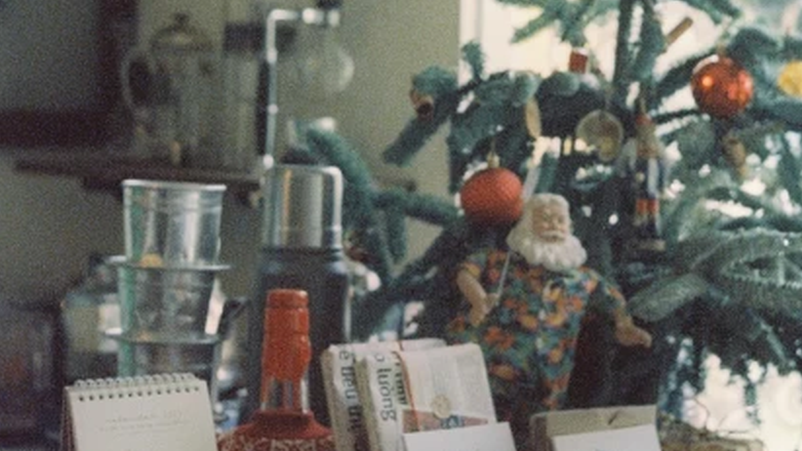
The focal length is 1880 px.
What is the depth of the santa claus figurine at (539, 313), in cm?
175.8
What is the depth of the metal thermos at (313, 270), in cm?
180.6
